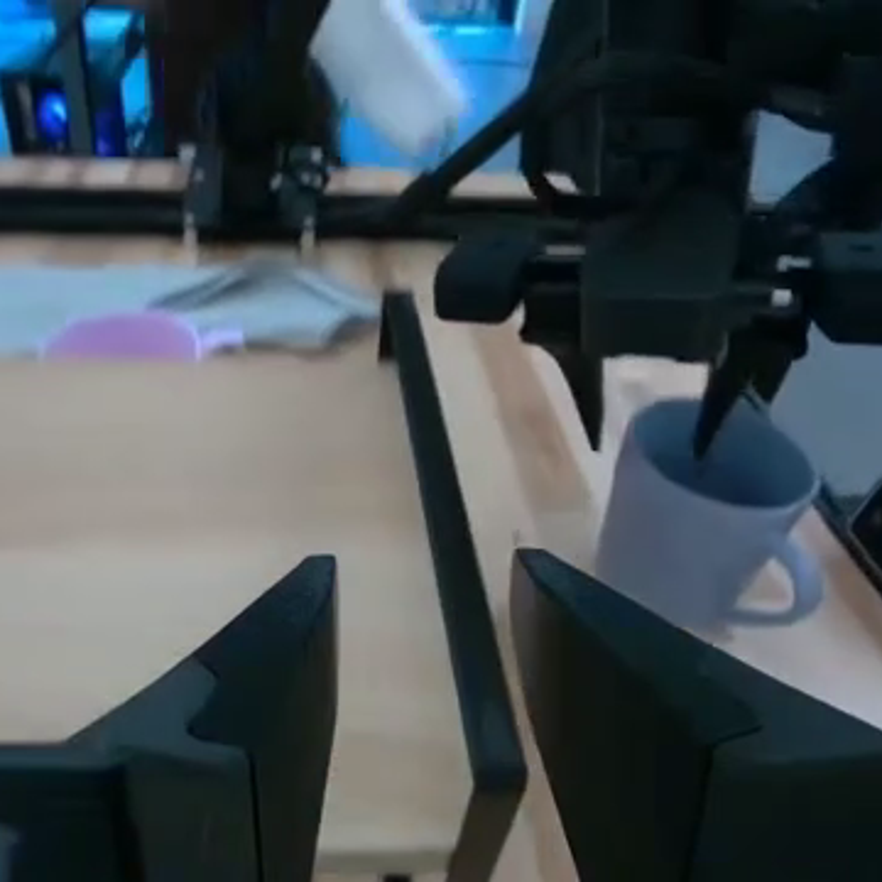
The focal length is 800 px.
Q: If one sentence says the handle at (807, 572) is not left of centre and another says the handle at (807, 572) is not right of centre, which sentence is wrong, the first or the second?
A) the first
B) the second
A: B
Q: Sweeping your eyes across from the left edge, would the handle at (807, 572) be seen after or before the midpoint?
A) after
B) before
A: A
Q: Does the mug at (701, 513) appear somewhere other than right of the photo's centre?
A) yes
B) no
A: B
